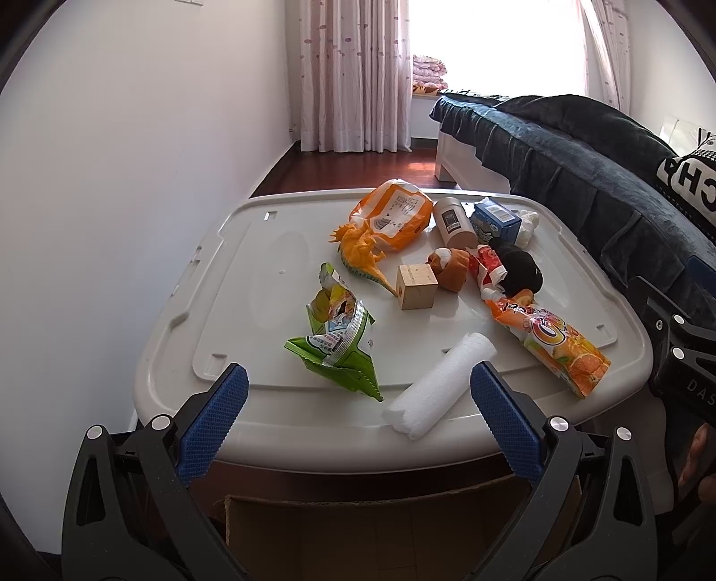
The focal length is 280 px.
**which of the surface at (384, 62) and the white foam roll does the camera see from farther away
Answer in a sentence.**
I'd go with the surface at (384, 62).

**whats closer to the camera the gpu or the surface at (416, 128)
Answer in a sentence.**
I don't see the gpu anywhere in the frame.

**Check which of the surface at (389, 77) and the surface at (264, 241) is farther from the camera. Answer in a sentence.**
That's the surface at (389, 77).

**Is a crumpled green snack wrapper in the frame?**
yep

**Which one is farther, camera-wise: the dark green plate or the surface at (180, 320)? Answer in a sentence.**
This photo doesn't show any dark green plate.

